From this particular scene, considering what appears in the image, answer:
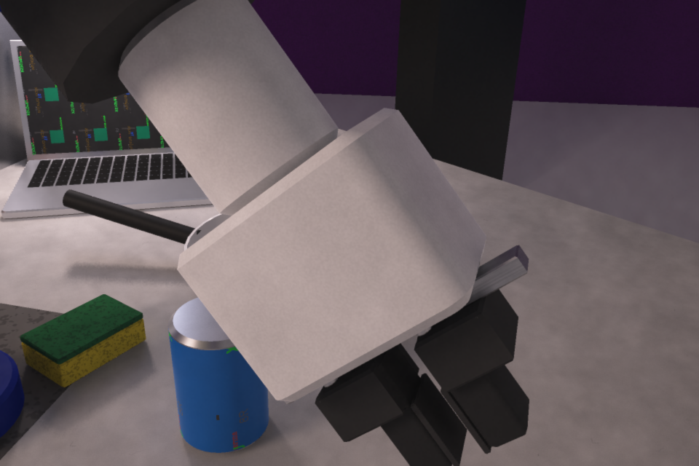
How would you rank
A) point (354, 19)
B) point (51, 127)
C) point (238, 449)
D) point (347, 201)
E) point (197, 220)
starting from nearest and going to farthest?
1. point (347, 201)
2. point (238, 449)
3. point (197, 220)
4. point (51, 127)
5. point (354, 19)

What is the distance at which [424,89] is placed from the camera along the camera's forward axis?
6.603ft

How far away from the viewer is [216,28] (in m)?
0.18

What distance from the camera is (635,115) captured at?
3.63 meters

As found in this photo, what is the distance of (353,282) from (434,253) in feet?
0.08

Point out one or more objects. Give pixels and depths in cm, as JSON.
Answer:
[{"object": "sponge", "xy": [83, 339], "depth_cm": 61.9}]

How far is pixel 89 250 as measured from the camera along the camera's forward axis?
0.84m

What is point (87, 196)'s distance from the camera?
814 mm

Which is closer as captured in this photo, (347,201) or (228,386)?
(347,201)

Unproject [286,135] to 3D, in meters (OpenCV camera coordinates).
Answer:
(-0.017, -0.027, 0.184)

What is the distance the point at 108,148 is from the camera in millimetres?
1102

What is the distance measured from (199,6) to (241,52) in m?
0.02

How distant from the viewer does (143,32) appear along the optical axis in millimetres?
180

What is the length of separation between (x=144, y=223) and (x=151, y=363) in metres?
0.21

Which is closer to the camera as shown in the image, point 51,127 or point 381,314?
point 381,314

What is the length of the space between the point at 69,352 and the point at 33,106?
0.60m

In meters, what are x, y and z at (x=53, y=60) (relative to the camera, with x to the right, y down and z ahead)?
(-0.078, -0.045, 0.177)

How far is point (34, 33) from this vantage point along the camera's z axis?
0.18 m
